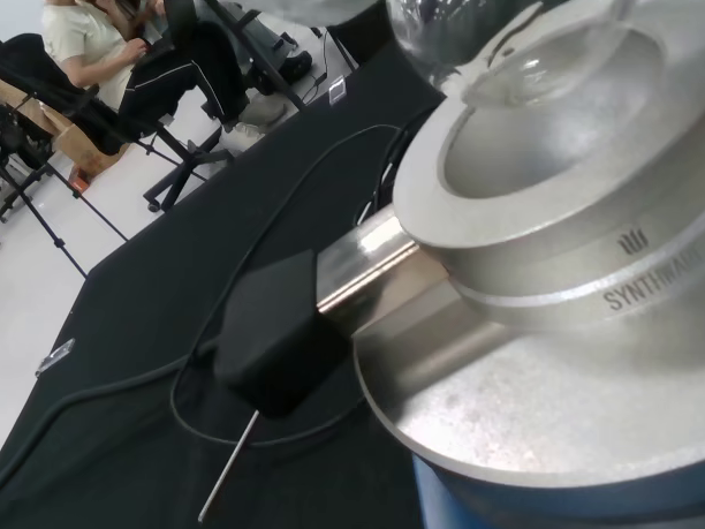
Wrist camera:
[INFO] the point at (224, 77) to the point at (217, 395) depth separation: 2769mm.
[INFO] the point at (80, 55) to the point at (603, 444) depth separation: 2901mm.
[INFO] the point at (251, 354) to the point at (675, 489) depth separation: 53mm.
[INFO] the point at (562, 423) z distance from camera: 127mm.
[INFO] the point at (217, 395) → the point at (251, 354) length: 258mm.
